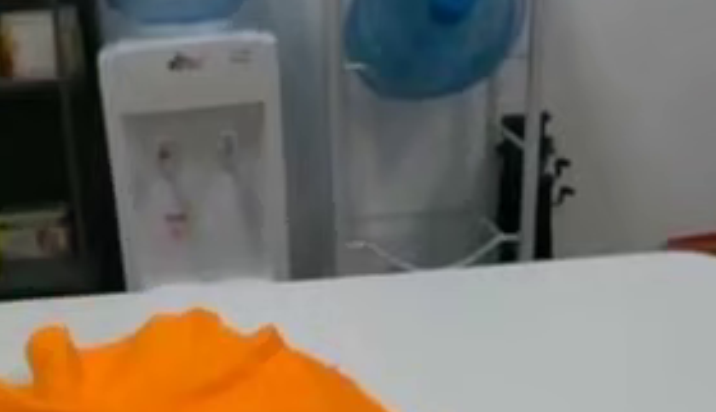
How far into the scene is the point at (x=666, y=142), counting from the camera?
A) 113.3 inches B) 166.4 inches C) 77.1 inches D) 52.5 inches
C) 77.1 inches
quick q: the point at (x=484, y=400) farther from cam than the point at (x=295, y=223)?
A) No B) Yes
A) No
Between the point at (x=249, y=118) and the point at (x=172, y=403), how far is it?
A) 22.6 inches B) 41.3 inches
B) 41.3 inches
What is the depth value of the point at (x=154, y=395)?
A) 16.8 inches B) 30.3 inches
A) 16.8 inches
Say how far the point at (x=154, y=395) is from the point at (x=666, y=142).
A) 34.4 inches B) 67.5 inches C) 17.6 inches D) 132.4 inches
B) 67.5 inches
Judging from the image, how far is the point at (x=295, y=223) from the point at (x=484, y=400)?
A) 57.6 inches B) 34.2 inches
A) 57.6 inches
